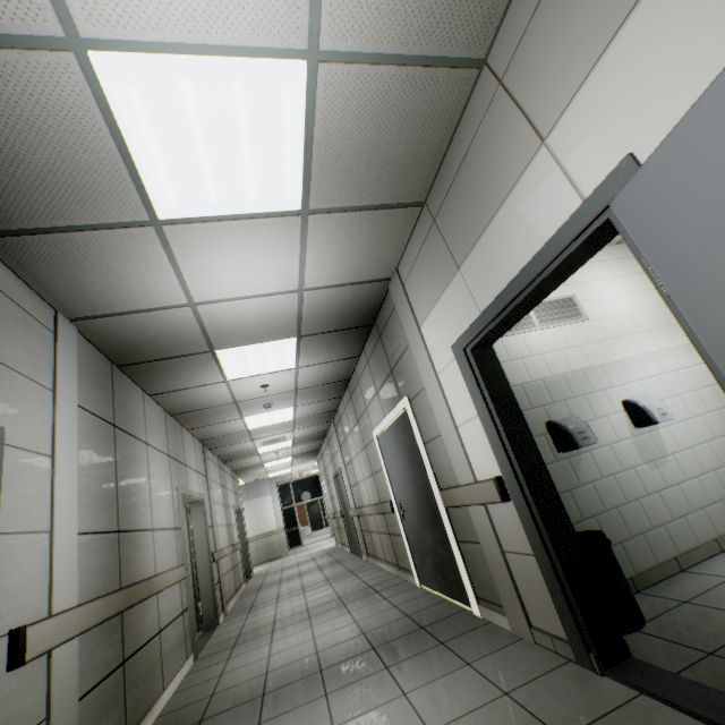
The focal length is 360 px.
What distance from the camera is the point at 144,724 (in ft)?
9.96

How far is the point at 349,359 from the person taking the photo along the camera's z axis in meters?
5.66

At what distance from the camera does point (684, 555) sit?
3.09 meters

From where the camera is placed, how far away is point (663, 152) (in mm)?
1195

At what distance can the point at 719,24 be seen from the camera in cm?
111

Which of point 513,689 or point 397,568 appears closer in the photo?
point 513,689

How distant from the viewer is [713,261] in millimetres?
1134

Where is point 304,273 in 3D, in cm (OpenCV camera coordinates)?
(-54, -83, 337)

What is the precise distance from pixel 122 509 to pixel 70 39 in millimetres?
3529

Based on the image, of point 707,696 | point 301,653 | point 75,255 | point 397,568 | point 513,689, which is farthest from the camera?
point 397,568

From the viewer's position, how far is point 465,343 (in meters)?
2.75

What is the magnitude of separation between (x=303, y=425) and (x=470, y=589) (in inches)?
234

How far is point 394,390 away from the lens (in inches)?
177

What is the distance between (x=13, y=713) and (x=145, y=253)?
8.74 feet

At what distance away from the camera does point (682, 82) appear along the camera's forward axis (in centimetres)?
123

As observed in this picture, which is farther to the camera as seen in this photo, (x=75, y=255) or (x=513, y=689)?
(x=75, y=255)

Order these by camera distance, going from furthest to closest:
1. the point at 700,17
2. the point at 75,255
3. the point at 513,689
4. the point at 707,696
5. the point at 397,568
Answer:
the point at 397,568
the point at 75,255
the point at 513,689
the point at 707,696
the point at 700,17

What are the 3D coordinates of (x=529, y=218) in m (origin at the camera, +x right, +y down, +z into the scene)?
(0.90, -0.78, 1.96)

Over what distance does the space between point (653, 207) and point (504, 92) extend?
3.87 ft

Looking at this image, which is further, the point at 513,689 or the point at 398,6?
the point at 513,689

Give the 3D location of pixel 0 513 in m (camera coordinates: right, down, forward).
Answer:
(-1.96, 0.82, 1.96)

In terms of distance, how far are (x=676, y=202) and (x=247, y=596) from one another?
988 centimetres

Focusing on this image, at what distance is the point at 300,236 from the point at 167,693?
459 cm
